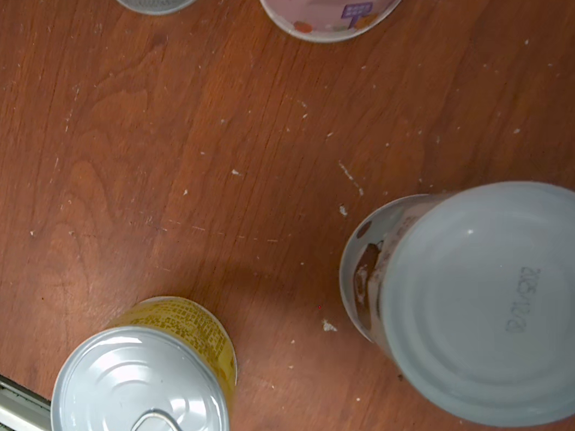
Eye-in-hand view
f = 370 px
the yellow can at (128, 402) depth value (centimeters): 13.2
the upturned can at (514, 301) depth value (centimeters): 14.5
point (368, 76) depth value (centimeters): 20.3
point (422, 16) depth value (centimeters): 20.6
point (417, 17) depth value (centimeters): 20.6
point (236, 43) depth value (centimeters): 19.7
